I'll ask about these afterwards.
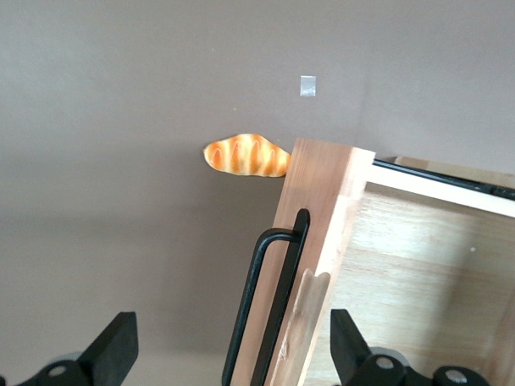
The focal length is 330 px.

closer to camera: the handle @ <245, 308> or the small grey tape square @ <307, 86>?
Looking at the handle @ <245, 308> and the small grey tape square @ <307, 86>, what sits nearer the lens is the handle.
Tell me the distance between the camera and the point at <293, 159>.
The point at <293, 159> appears at a camera distance of 33.5 cm.
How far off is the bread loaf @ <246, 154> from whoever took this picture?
The bread loaf @ <246, 154> is at a depth of 47.8 cm.
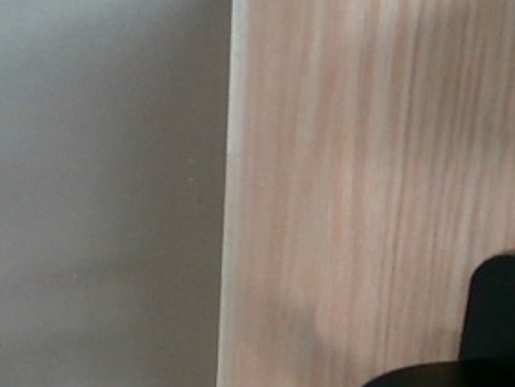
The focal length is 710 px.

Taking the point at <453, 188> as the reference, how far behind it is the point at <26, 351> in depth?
Behind the point at <453, 188>, at a greater camera distance, sits the point at <26, 351>, by 19.9 cm.
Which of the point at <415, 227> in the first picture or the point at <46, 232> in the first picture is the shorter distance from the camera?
Between the point at <415, 227> in the first picture and the point at <46, 232> in the first picture, the one that comes first in depth is the point at <415, 227> in the first picture.
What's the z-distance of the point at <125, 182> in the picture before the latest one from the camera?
The camera's distance to the point at <125, 182> in the picture before the latest one comes out to 49.7 cm.
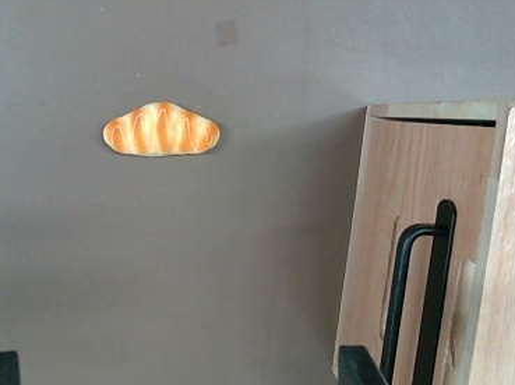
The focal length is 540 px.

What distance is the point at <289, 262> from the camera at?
The z-distance from the camera to the point at <289, 262> is 68.9 cm.
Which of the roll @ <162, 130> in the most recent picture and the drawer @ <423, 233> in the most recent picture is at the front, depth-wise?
Between the roll @ <162, 130> in the most recent picture and the drawer @ <423, 233> in the most recent picture, the one closer to the camera is the drawer.
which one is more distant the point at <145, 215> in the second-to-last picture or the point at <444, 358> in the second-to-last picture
Of the point at <145, 215> in the second-to-last picture and the point at <444, 358> in the second-to-last picture, the more distant from the viewpoint is the point at <145, 215> in the second-to-last picture.
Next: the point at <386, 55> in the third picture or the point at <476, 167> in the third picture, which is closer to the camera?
Between the point at <386, 55> in the third picture and the point at <476, 167> in the third picture, the one closer to the camera is the point at <476, 167> in the third picture.
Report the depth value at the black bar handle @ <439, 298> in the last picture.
From the lens, the black bar handle @ <439, 298> in the last picture is about 42.0 cm away.
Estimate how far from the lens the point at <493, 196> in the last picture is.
Relative to the camera, the point at <493, 196> in the last picture sits at a depth of 35.5 cm.
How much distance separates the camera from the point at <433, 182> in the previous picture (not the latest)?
The point at <433, 182> in the previous picture (not the latest) appears at a camera distance of 17.8 cm.
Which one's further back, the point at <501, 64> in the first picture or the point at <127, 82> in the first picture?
Of the two, the point at <501, 64> in the first picture and the point at <127, 82> in the first picture, the farther is the point at <501, 64> in the first picture.
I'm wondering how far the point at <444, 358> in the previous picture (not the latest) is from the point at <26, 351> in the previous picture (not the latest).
Straight-line distance, the point at <26, 351> in the previous picture (not the latest) to the point at <444, 358> in the previous picture (not the latest): 26.4 cm.
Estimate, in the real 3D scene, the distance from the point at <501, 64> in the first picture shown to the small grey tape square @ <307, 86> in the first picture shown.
The small grey tape square @ <307, 86> in the first picture shown lies at a distance from the point at <501, 64> in the first picture shown of about 33.4 cm.
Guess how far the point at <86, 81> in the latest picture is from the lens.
The estimated depth of the point at <86, 81> in the latest picture from the camera is 63.7 cm.
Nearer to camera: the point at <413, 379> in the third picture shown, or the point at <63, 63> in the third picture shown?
In the comparison between the point at <413, 379> in the third picture shown and the point at <63, 63> in the third picture shown, the closer to the camera is the point at <413, 379> in the third picture shown.
